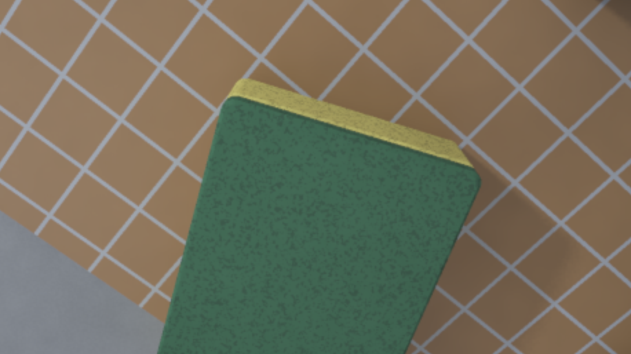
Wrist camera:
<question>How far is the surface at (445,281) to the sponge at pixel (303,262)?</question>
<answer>around 56 mm</answer>
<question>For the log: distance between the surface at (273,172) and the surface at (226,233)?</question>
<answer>around 20 mm</answer>
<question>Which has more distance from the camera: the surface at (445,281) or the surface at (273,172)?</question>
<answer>the surface at (445,281)</answer>
